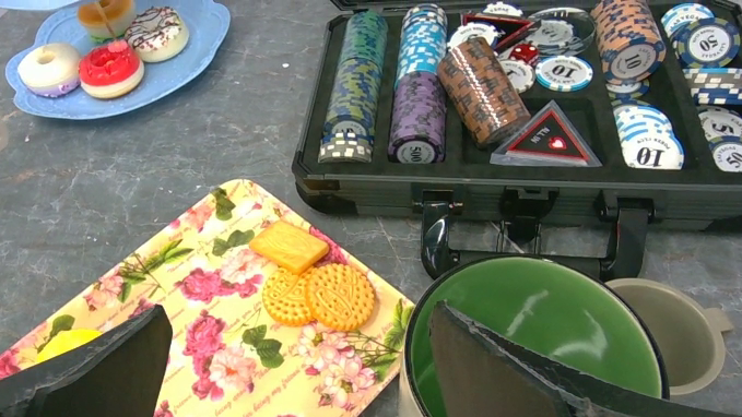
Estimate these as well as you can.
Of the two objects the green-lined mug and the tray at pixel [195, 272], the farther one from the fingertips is the tray.
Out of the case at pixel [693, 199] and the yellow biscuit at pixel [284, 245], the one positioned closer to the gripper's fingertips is the yellow biscuit.
